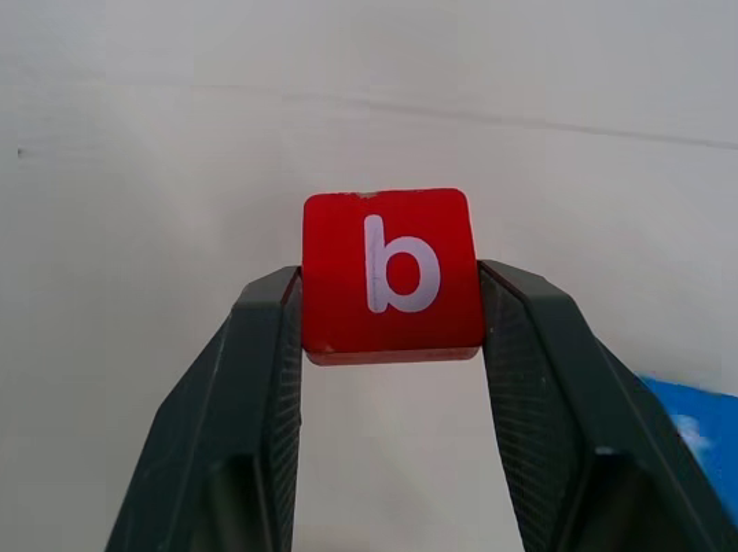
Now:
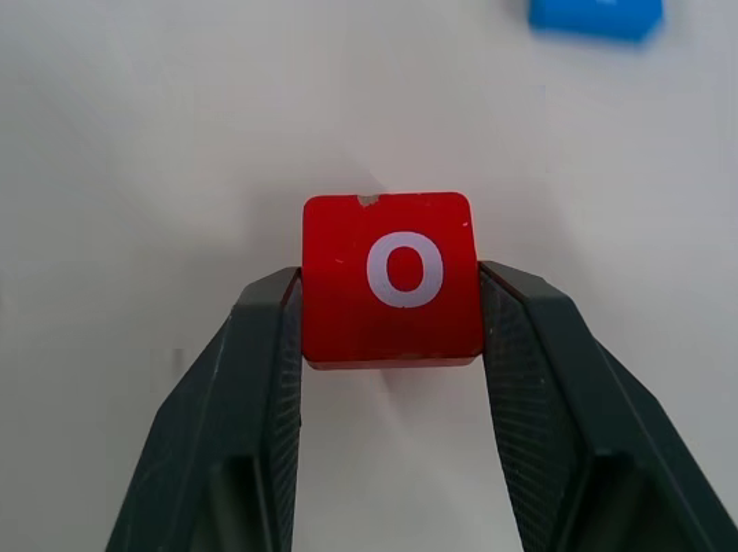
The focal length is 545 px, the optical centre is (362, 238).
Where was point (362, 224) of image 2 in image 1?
moved
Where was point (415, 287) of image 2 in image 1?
moved
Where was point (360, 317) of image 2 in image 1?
moved
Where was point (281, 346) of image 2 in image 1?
on the gripper
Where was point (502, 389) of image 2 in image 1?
on the gripper
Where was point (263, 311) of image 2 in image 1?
on the gripper
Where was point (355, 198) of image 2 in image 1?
moved
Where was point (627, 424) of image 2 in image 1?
on the gripper
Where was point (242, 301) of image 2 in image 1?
on the gripper
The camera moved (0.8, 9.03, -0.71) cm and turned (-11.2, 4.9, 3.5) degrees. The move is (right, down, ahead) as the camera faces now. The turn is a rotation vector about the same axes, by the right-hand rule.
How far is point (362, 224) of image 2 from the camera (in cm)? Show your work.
In image 1: it moved, so can't triangulate
Depth ~ 10.1 cm
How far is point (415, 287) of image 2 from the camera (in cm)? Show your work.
In image 1: it moved, so can't triangulate
Depth ~ 9.7 cm
